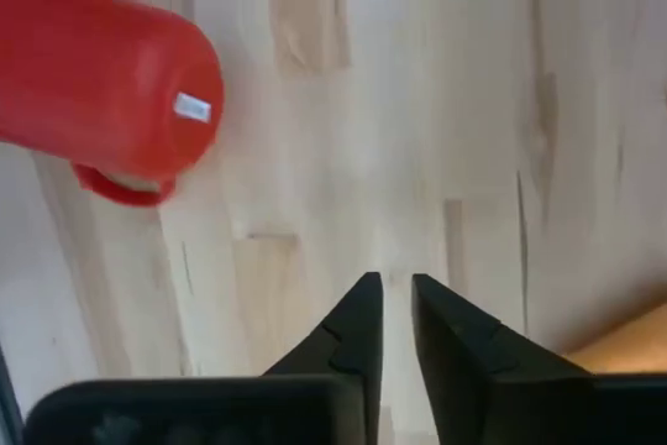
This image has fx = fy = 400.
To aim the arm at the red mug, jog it 0.124 meters to the left and 0.051 meters up.
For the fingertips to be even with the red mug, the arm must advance 0.081 meters.
